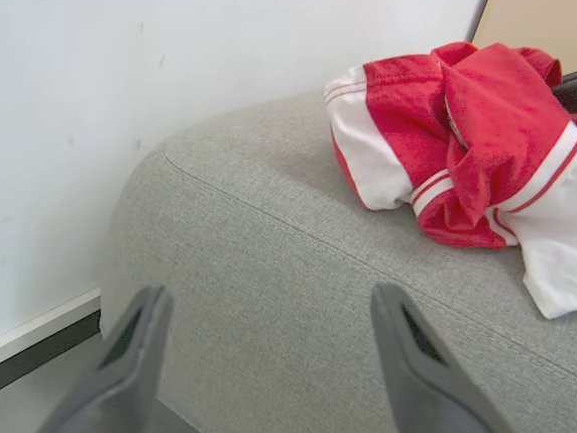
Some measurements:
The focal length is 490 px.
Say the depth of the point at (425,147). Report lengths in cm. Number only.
33.7
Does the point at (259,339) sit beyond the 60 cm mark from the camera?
No.
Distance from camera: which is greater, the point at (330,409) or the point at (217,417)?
point at (217,417)
